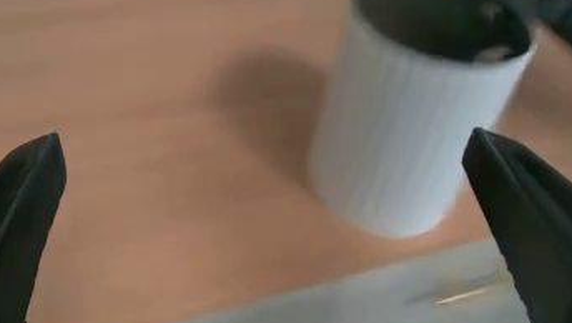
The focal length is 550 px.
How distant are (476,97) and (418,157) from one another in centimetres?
6.9

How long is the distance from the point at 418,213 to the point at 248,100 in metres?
0.243

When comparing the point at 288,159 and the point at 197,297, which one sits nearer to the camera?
the point at 197,297

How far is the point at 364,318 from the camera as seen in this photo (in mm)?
656

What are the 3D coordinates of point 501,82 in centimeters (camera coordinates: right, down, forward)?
(14.6, -5.4, 38.5)

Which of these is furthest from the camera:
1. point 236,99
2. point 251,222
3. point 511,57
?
point 236,99

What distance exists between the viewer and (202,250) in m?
0.479

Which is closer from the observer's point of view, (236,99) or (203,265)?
(203,265)

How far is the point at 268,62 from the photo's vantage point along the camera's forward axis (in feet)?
2.251

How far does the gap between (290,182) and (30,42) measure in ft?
1.262

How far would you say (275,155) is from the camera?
0.573 metres

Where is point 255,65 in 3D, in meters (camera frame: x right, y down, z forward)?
(-0.039, -0.121, 0.680)

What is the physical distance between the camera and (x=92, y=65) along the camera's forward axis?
2.097 feet

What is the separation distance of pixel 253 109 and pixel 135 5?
0.264m

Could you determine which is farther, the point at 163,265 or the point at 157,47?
the point at 157,47

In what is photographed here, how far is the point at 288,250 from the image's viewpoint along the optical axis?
493mm

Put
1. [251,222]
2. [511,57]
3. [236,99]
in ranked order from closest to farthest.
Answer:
[511,57] < [251,222] < [236,99]

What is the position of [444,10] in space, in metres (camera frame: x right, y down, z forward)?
(0.135, -0.129, 0.478)

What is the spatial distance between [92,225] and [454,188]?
0.323m

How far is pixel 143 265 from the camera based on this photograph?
45.9 cm

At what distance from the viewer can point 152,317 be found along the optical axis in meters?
0.426

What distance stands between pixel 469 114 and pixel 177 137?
30.1 centimetres

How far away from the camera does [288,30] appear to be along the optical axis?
2.438 ft
